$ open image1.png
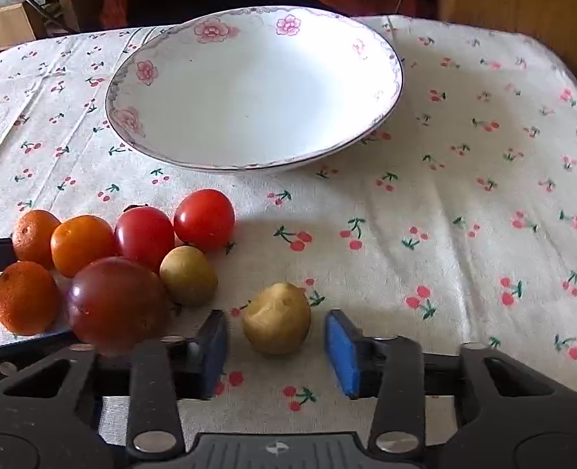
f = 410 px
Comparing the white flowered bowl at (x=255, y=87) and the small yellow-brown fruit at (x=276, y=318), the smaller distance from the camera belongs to the small yellow-brown fruit.
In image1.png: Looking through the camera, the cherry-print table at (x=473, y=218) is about 199 mm away.
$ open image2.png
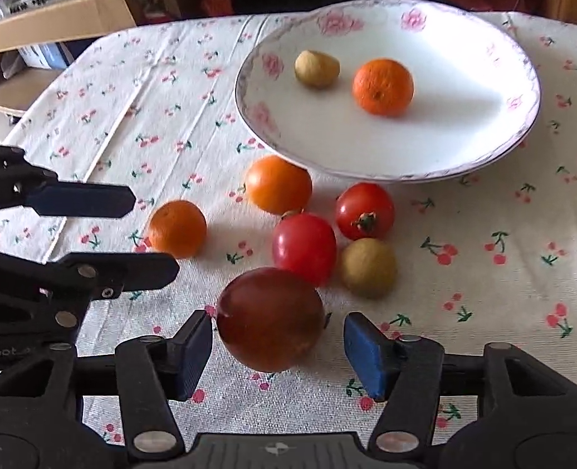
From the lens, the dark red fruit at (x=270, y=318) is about 130 mm away.
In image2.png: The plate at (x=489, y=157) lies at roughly 171 mm from the camera.
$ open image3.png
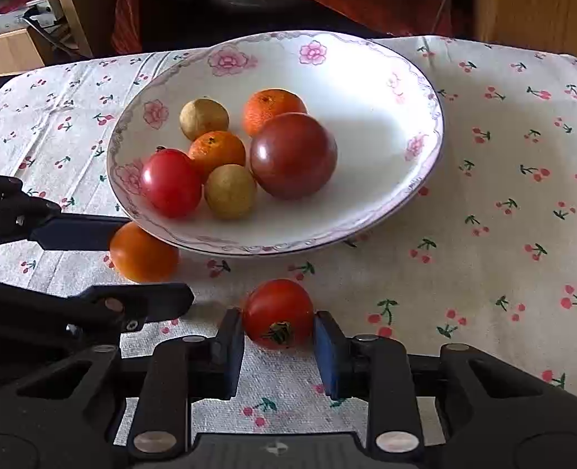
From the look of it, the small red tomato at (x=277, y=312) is 138 mm from the camera.
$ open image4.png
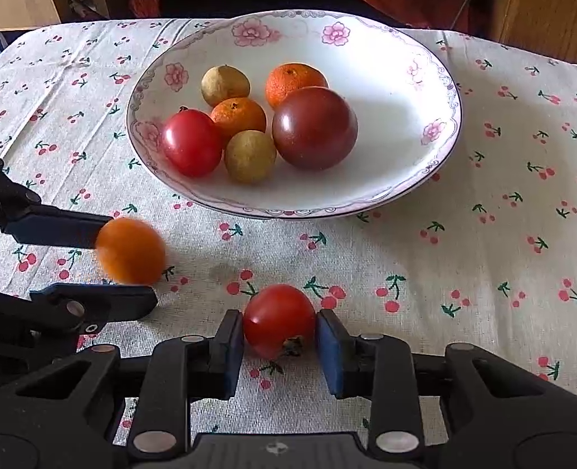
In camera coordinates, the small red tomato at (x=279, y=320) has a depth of 137 mm.
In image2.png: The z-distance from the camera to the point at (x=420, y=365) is 84 mm.
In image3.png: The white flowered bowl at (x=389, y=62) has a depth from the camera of 234 mm.
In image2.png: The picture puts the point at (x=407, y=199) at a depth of 209 mm.
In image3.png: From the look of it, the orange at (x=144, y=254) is 178 mm from the camera.
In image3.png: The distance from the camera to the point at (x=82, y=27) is 363 mm.
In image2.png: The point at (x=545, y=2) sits 329 mm from the camera.
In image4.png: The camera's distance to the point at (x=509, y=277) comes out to 177 mm.
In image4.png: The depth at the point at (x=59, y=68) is 287 mm.
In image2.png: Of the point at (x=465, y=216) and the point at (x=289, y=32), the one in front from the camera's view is the point at (x=465, y=216).
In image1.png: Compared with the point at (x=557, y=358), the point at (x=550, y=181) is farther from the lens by 60 mm.
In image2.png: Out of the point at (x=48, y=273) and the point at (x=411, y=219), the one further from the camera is the point at (x=411, y=219).
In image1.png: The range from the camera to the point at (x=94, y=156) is 242 mm.
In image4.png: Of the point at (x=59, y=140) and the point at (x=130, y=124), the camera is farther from the point at (x=59, y=140).
